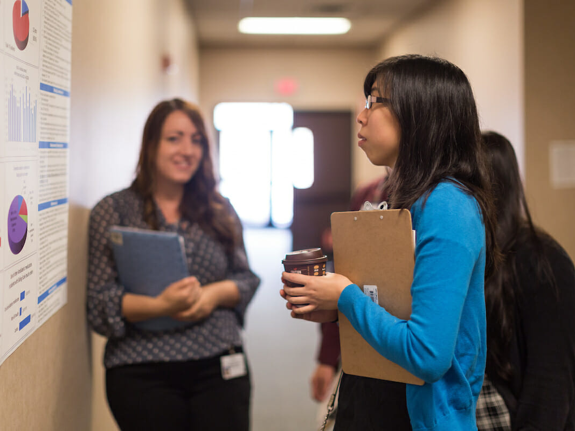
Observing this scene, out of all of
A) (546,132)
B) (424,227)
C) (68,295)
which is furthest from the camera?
(546,132)

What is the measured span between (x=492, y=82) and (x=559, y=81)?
62 cm

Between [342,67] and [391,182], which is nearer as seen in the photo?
[391,182]

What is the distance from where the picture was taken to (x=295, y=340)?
4615 mm

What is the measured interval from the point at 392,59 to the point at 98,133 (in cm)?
131

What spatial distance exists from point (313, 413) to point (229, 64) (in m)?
5.84

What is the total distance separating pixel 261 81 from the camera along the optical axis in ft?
25.0

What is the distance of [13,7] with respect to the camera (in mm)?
978

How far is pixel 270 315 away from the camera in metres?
5.45

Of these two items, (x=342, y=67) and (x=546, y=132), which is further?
(x=342, y=67)

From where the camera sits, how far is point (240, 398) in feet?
5.43

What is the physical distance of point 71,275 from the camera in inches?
59.7

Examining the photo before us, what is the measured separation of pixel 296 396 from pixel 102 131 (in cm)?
213

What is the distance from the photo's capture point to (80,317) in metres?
1.63

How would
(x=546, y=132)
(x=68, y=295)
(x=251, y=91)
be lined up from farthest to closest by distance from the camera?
1. (x=251, y=91)
2. (x=546, y=132)
3. (x=68, y=295)

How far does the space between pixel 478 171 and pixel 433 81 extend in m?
0.20

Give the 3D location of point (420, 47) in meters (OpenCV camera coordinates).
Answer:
(1.55, -1.97, 5.92)

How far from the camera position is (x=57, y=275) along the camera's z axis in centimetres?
135

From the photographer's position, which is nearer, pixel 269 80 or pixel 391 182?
pixel 391 182

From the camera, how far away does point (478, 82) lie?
4.59 meters

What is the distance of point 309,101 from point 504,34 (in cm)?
392

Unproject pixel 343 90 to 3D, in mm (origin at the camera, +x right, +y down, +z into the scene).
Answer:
(841, -1899, 7662)

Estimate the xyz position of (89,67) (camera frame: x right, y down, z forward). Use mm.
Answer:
(-698, -522, 1771)
